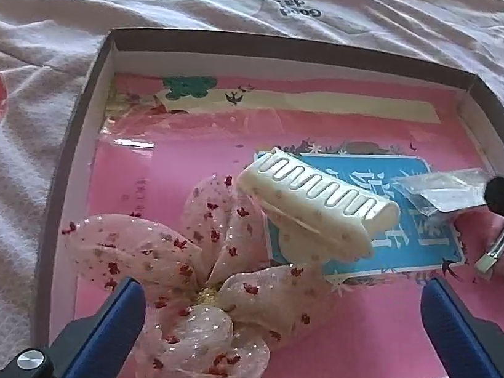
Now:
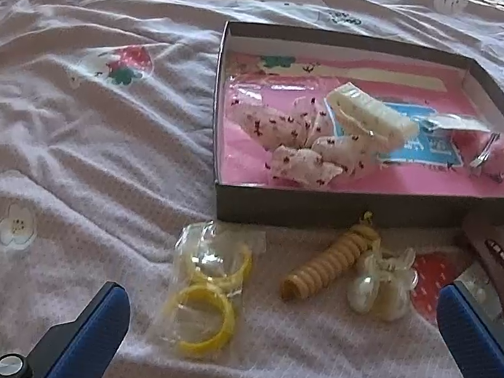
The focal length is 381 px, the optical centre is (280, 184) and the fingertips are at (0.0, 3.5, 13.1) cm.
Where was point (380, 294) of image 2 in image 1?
out of view
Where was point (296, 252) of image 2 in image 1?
out of view
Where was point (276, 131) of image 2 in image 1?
[150, 271]
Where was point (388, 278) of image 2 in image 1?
out of view
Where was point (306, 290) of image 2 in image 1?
out of view
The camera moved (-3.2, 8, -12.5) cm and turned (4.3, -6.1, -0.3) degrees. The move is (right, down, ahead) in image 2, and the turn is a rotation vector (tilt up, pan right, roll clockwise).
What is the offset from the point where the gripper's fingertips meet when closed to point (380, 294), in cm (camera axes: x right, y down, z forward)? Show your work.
Match in image 1: out of view, so can't triangulate
Depth by eye ≈ 20.4 cm
Right of the camera ≈ 5.7 cm
Down from the camera ≈ 6.2 cm
From the fingertips = (right, down, depth) - fingertips = (5.7, 6.2, 20.4) - (0.0, 3.5, 13.1) = (5.7, 2.7, 7.3) cm
Between the fingers? no
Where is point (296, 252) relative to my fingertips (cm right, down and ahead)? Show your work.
Match in image 1: out of view, so can't triangulate
Depth by eye ≈ 22.7 cm
Right of the camera = (x - centre x) * depth / focal length = (296 - 280) * 22.7 / 381 = 1.0 cm
Down from the camera = (y - centre y) * depth / focal length = (252 - 184) * 22.7 / 381 = 4.1 cm
From the fingertips = (right, down, depth) - fingertips = (1.0, 4.1, 22.7) - (0.0, 3.5, 13.1) = (1.0, 0.6, 9.6) cm
Between the fingers? no
